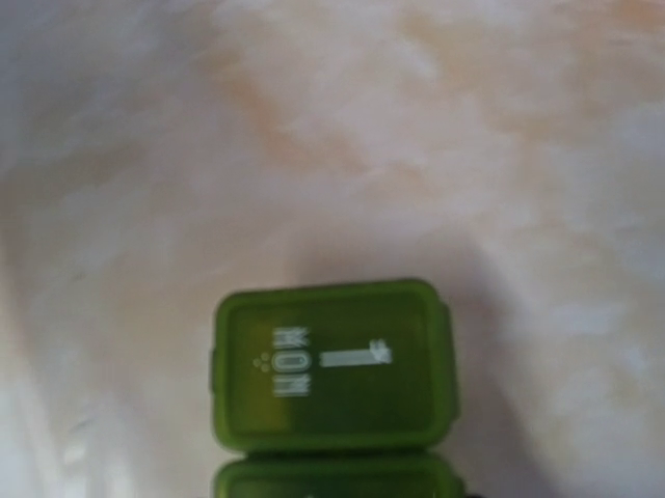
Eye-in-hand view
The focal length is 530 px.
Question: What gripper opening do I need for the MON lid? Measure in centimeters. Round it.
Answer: 3 centimeters

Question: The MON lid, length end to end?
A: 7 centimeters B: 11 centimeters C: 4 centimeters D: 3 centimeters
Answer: C

